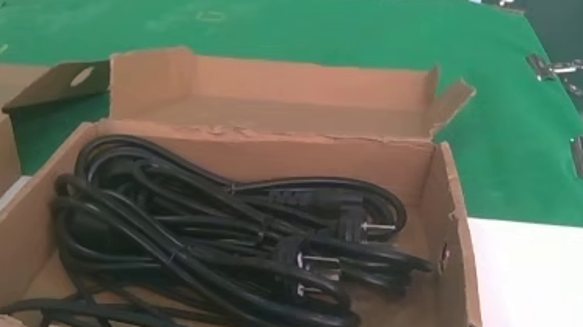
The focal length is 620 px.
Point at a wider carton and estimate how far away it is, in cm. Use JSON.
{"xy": [300, 141], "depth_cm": 42.5}
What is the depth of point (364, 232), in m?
0.386
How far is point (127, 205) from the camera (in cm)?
35.6
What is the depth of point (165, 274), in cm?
33.9
